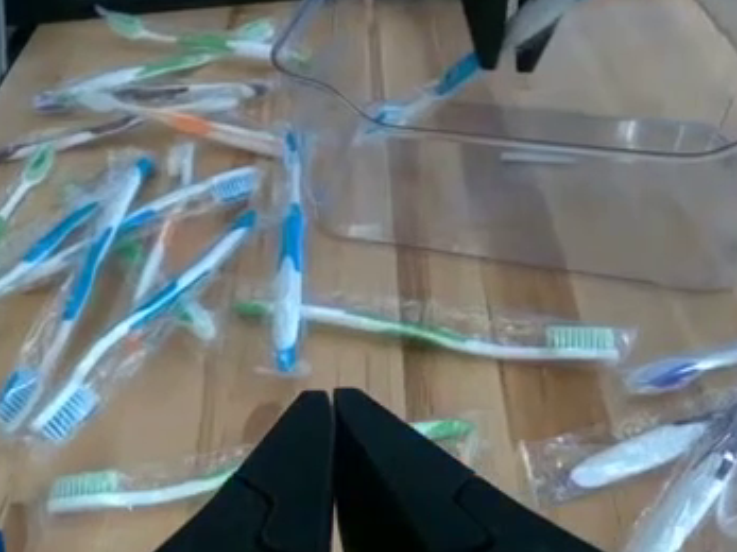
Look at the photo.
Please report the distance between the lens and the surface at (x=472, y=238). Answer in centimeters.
37.5 centimeters
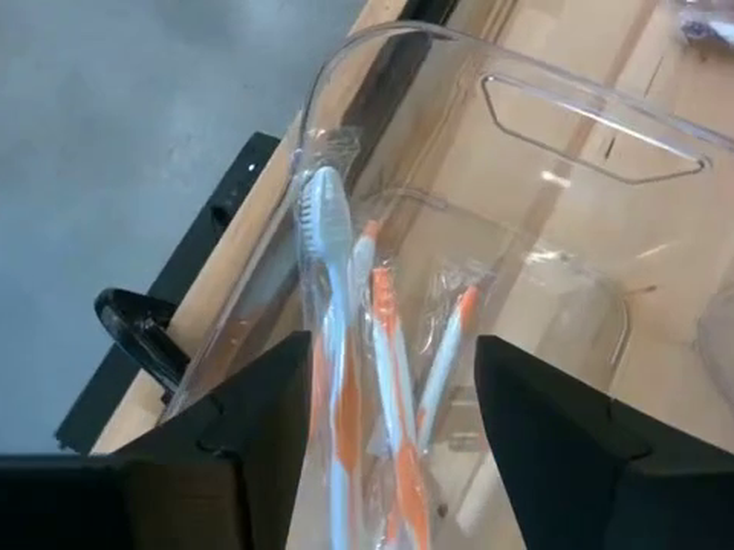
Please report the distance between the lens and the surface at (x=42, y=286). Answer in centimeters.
114.7 centimeters
